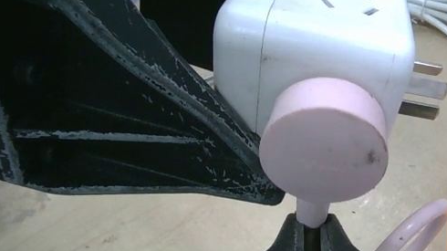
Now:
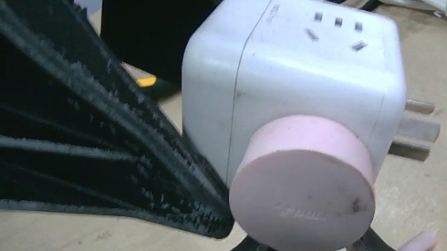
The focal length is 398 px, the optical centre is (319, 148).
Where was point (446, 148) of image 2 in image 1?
[427, 141]
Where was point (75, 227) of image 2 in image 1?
[81, 233]
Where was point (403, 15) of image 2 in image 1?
hidden
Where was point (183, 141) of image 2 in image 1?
moved
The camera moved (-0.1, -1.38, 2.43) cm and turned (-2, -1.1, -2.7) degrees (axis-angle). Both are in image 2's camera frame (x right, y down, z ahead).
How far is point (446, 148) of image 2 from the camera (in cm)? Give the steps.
Same point in image 1: (427, 141)
Lens distortion: small
Corrected for the turn = (427, 141) rotated by (2, 1.1, 2.7) degrees = (436, 132)
Disparity in y = 132 - 148 = -16 px
Pixels from centre = 132 - 148 = -16 px
Depth = (focal length * move down - pixels from centre * move ahead) / disparity = (398 * (-1.38) - (-16) * 2.43) / (-16) = (-549.24 - (-38.88)) / (-16) = -510.36 / (-16) = 31.9 cm
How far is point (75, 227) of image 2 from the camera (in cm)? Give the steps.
Same point in image 1: (81, 233)
Lens distortion: small
Corrected for the turn = (81, 233) rotated by (2, 1.1, 2.7) degrees = (89, 207)
Disparity in y = 207 - 227 = -20 px
Pixels from centre = 207 - 148 = 59 px
Depth = (focal length * move down - pixels from centre * move ahead) / disparity = (398 * (-1.38) - 59 * 2.43) / (-20) = (-549.24 - 143.37) / (-20) = -692.61 / (-20) = 34.6 cm
